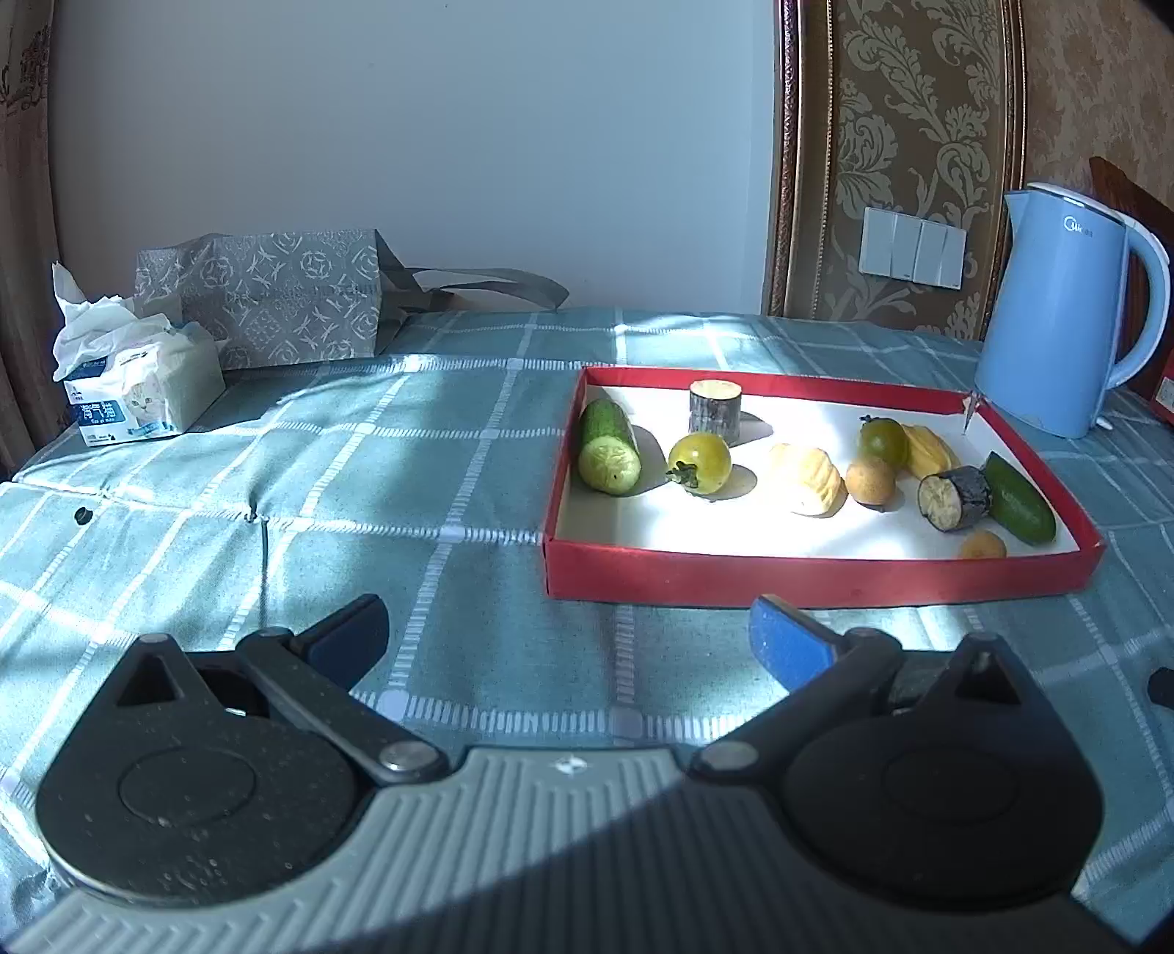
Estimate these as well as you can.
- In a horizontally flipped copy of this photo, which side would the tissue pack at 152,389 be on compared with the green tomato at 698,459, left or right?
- Right.
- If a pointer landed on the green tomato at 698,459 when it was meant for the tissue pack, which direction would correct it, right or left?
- Left.
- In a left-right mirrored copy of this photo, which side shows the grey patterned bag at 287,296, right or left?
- Right.
